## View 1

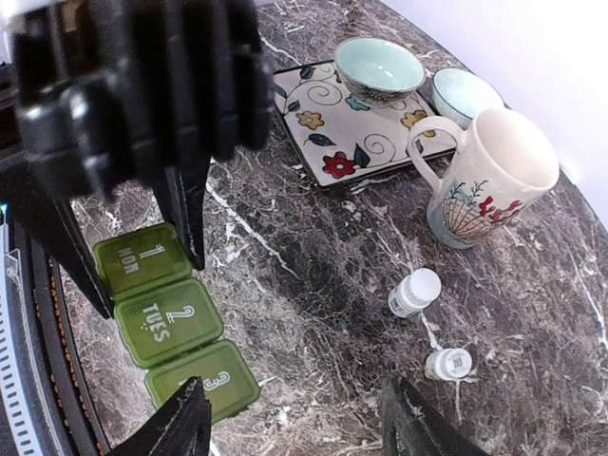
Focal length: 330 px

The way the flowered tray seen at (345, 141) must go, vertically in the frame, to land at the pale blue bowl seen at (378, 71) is up.
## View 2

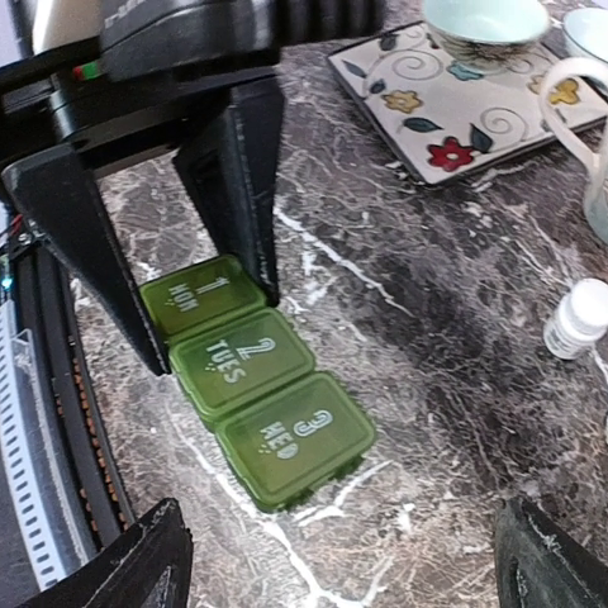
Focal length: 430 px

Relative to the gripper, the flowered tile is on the right.
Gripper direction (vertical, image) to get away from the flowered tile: down.
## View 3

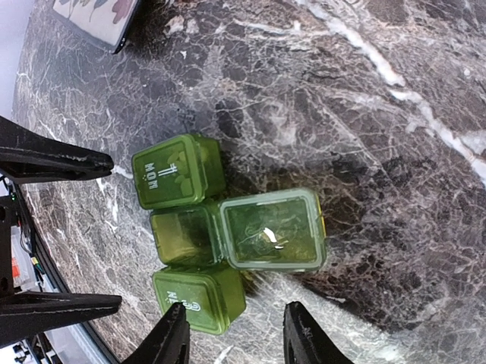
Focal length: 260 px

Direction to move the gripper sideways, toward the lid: right.
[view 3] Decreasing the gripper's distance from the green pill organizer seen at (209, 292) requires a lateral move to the left.
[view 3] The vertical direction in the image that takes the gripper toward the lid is up.
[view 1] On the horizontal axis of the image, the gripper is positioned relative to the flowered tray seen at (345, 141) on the left.
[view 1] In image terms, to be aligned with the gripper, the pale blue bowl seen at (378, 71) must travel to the left.
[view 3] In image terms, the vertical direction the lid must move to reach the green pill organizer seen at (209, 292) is down.
